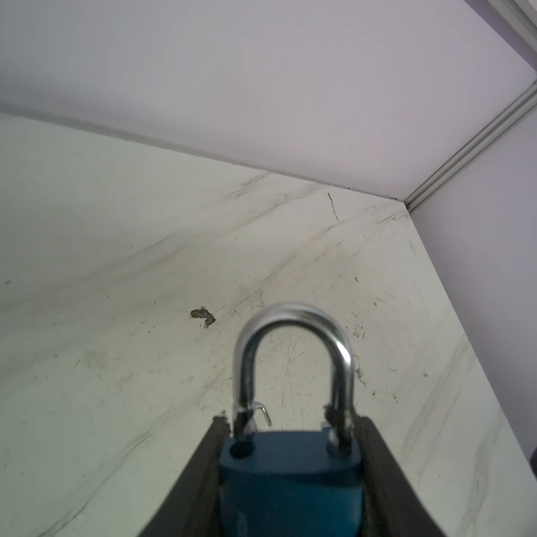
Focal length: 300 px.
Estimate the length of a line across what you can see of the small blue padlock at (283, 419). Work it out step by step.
Physical size ≈ 3.2 cm
Endpoints: (233, 419), (353, 419)
Size in pixels = 353 - 233 = 120 px
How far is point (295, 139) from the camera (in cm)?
58.1
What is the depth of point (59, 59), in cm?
38.3
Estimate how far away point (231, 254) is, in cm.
45.9
